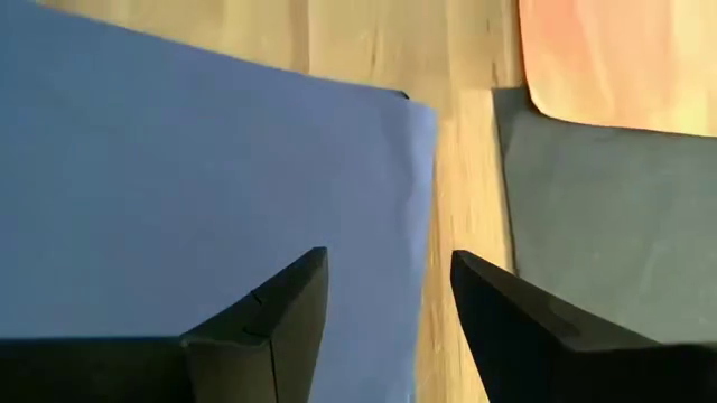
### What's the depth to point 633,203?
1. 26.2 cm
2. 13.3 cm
1

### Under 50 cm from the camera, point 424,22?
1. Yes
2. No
1

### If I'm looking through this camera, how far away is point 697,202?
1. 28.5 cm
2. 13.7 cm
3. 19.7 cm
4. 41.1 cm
1

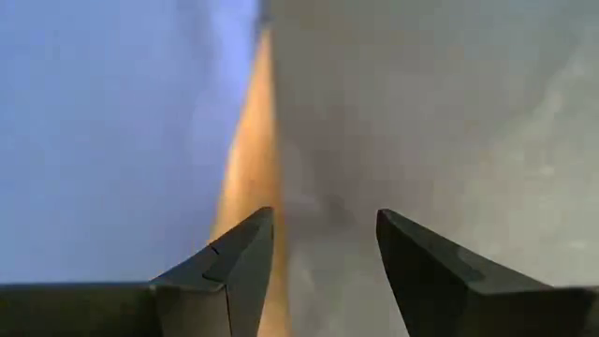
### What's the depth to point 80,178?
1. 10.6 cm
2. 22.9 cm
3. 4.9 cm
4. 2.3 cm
1

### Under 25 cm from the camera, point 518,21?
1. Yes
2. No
1

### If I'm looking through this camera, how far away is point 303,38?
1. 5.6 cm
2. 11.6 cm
2

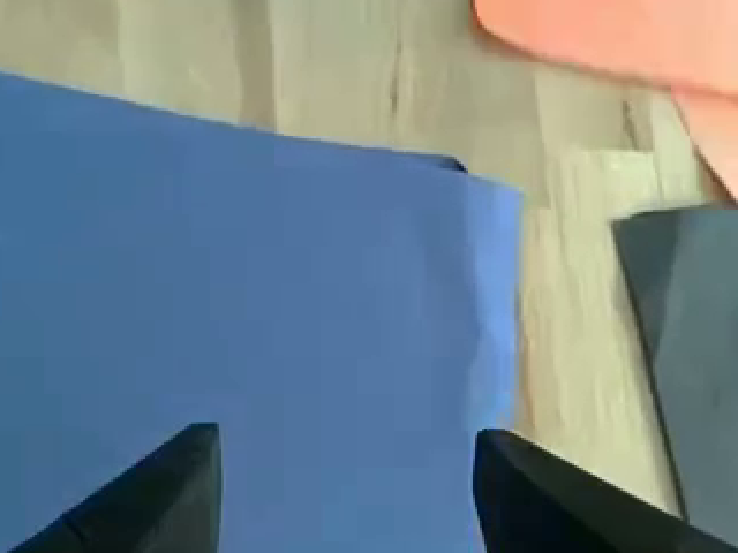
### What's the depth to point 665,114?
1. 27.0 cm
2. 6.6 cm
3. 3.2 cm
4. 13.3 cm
1

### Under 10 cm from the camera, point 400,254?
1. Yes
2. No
2

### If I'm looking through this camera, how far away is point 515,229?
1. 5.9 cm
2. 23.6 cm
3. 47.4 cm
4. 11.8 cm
2

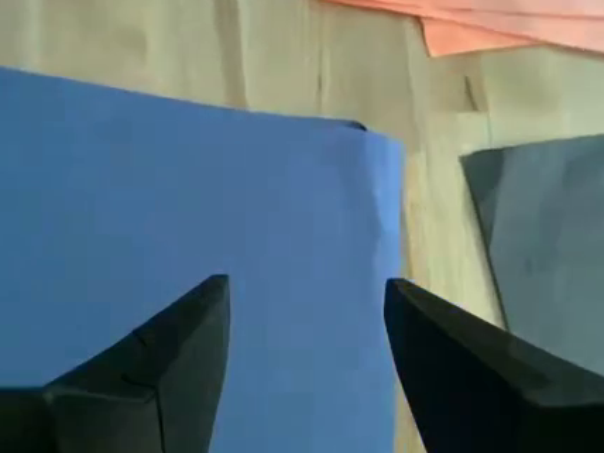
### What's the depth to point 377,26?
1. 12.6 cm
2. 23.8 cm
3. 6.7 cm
2

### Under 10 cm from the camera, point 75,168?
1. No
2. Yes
1

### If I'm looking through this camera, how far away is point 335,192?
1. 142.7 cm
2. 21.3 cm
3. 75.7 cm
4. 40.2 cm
2

